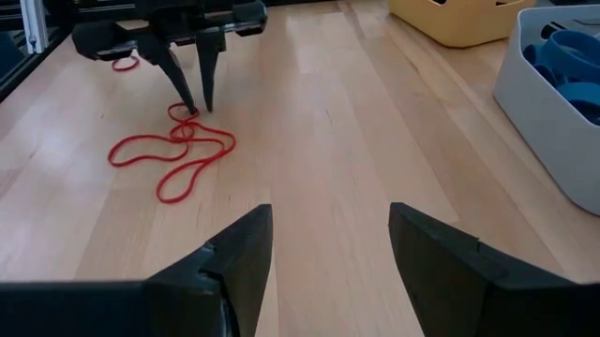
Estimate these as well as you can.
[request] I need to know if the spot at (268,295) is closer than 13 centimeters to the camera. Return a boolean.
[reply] False
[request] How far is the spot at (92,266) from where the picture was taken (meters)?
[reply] 0.217 meters.
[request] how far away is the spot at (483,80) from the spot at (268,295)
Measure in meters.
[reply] 0.340 meters.
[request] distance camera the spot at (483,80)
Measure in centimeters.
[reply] 35.6 centimeters.
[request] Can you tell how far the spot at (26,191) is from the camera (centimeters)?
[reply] 27.0 centimeters.
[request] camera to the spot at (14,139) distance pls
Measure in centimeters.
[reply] 32.3 centimeters.
